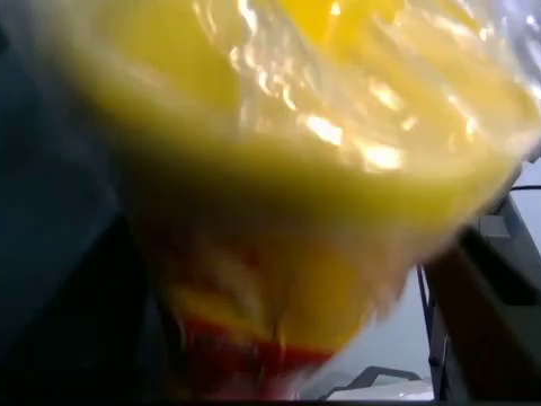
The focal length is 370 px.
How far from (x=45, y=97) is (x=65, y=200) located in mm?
131

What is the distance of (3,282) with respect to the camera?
0.212m

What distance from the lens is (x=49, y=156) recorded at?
278 mm

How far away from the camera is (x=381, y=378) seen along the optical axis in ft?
3.238

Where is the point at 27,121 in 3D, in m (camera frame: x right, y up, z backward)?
(-0.202, 0.068, -0.300)

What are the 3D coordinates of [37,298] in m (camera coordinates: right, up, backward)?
(-0.138, -0.056, -0.212)

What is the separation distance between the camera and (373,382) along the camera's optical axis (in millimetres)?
971

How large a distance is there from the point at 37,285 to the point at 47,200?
6.5 cm

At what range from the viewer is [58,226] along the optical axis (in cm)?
24.1

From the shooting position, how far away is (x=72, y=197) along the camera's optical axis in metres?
0.256

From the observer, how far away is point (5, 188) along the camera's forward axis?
252mm

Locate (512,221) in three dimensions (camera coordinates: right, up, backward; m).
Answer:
(0.322, -0.025, -0.500)

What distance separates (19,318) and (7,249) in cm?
4.7

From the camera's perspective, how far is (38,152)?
0.279 m

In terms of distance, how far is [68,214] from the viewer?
0.247 meters
